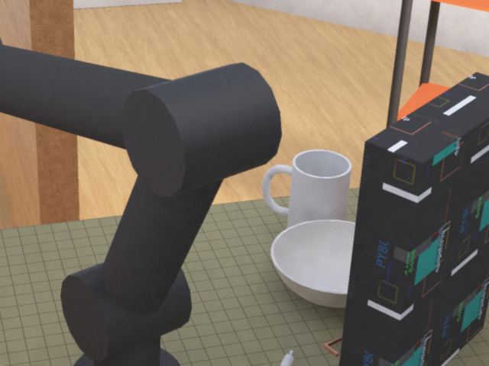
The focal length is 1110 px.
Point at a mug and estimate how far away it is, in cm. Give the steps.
Location: (312, 189)
Opposite edges: (303, 151), (311, 220)
Apparent span = √((311 - 303)² + (220 - 151)²) = 69 px
True span ≈ 8.6 cm
Depth = focal length · true span / apparent span = 1110 · 8.6 / 69 = 138.3 cm
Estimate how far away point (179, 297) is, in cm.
101.1
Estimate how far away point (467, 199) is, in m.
1.04
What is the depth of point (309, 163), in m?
1.35
